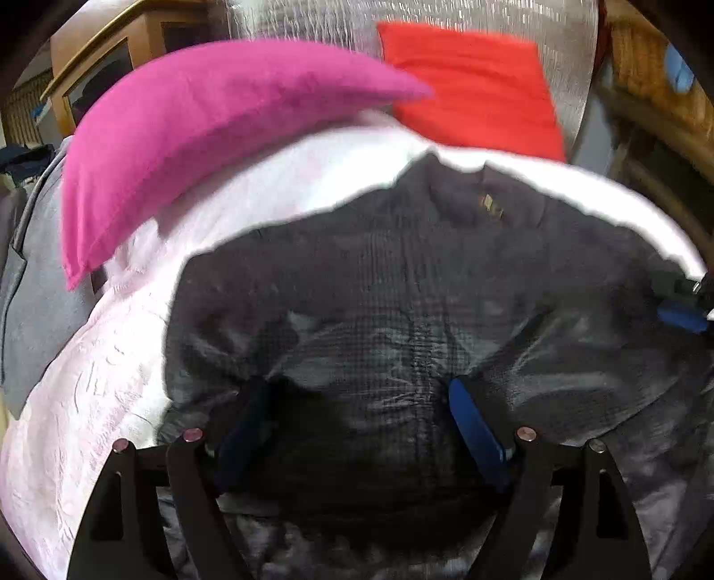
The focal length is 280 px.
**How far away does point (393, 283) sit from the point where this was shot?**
~6.0 in

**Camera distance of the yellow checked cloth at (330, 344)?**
not in view

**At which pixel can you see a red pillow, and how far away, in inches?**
(473, 85), 17.3 in

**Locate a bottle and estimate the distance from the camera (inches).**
no bottle visible

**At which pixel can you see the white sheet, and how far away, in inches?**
(277, 188), 11.8 in

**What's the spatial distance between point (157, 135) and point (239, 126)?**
~3.4 in

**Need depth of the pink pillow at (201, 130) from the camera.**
~7.6 in

